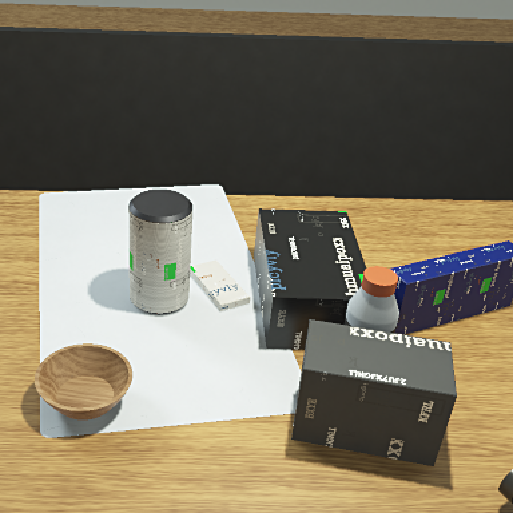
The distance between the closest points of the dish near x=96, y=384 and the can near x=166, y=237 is 9 cm.
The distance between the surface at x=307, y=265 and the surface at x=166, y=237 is 15 cm.
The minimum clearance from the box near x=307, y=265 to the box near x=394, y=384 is 5 cm.
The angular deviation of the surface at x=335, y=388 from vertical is 0°.
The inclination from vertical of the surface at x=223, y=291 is 90°.
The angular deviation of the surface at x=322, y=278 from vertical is 90°.
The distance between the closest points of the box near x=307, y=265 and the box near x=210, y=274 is 1 cm.
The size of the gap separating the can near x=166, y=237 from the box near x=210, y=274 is 2 cm.
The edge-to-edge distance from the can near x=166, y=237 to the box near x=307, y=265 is 8 cm.
